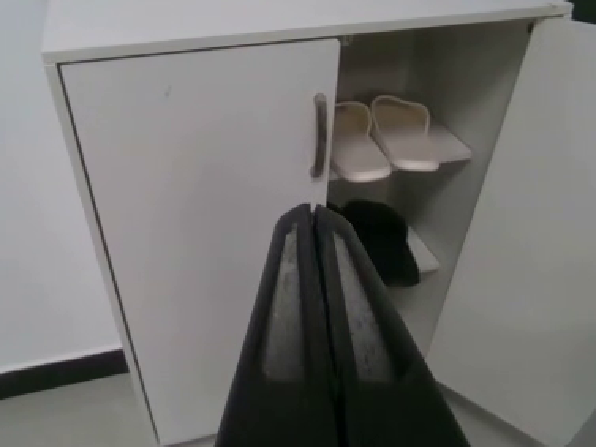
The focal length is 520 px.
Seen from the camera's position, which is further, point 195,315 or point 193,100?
point 195,315

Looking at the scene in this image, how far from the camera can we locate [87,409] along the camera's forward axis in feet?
3.181

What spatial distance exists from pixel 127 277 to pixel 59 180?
29.5 centimetres

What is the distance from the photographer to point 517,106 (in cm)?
60.4

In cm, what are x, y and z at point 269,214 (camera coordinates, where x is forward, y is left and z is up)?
(55.8, 3.1, 0.9)

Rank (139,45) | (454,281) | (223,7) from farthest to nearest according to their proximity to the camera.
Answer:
(454,281) > (223,7) > (139,45)

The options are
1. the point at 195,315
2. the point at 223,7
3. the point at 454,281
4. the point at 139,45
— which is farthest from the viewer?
the point at 454,281

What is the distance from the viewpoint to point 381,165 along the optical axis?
0.649 m

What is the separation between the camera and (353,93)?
0.832 meters

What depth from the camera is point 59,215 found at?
0.785 meters

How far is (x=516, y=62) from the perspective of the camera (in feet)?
1.990

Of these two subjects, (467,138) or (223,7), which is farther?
(467,138)

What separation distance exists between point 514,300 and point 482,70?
0.313 m

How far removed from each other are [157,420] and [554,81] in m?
0.659

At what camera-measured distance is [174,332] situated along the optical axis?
62.2 cm

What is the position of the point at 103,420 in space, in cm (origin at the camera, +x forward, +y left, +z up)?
(95.7, 37.3, -37.9)

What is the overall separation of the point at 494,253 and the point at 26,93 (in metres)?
0.656

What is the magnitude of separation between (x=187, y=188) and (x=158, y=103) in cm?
9.3

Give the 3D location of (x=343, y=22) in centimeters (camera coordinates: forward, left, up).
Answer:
(46.2, -3.9, 17.4)

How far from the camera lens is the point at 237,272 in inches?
23.45

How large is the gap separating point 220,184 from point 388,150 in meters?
0.257

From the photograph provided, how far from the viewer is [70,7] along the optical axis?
0.477 meters

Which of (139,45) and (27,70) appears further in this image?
(27,70)
